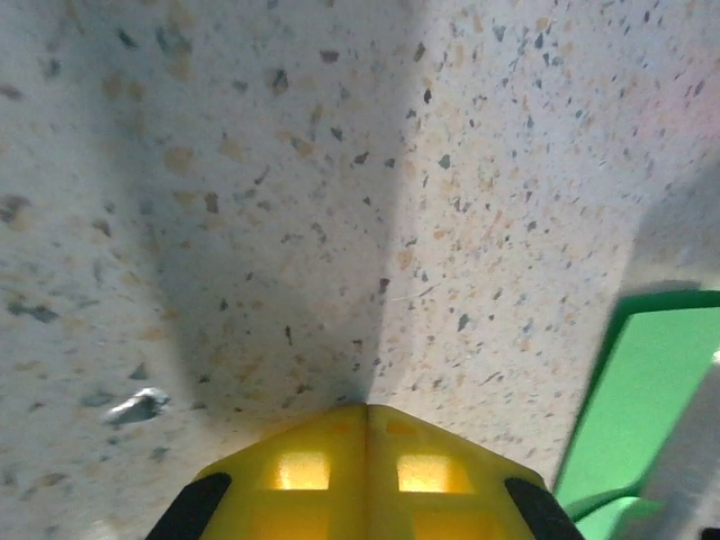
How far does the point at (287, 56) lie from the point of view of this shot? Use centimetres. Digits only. 6.1
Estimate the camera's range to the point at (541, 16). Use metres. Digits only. 0.086
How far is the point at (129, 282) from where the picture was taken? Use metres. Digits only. 0.059
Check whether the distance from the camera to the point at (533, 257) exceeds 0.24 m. No.
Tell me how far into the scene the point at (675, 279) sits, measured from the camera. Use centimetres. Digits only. 16.9
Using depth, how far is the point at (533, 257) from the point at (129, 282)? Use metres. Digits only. 0.091
